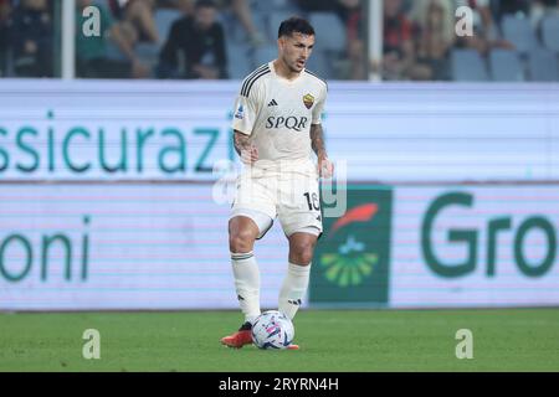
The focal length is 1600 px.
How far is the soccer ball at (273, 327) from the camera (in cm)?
1032.8
